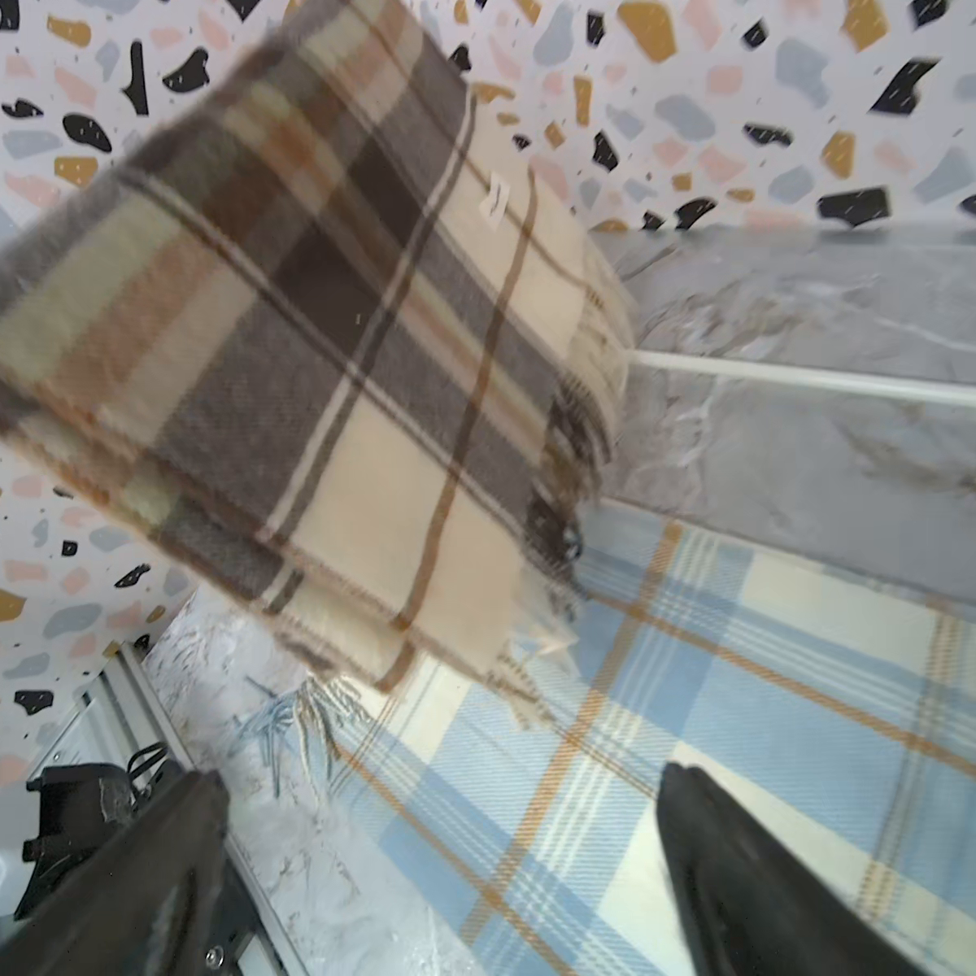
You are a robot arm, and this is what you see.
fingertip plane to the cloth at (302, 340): 148 millimetres
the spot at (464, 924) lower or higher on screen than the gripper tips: Lower
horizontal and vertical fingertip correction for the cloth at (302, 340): Left by 57 millimetres and up by 40 millimetres
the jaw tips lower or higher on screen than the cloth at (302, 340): Lower
